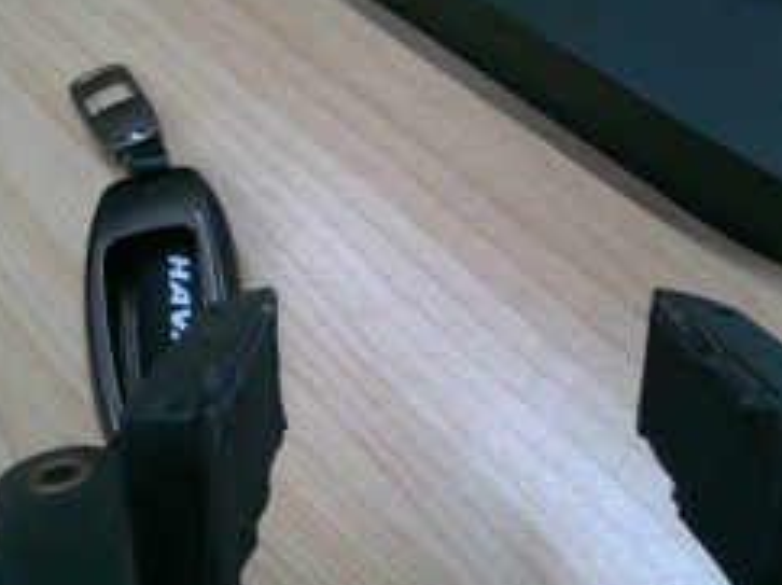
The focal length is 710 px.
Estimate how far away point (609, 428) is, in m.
0.17
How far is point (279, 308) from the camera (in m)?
0.20
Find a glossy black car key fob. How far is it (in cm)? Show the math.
Pixel: (163, 260)
Edges: (89, 251), (231, 242)
Apparent span = sqrt((231 - 89)^2 + (251 - 242)^2) = 142 px
Real span ≈ 3.7 cm
Distance from the camera = focal length * real span / apparent span = 710 * 3.7 / 142 = 18.5 cm
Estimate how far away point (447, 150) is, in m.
0.22
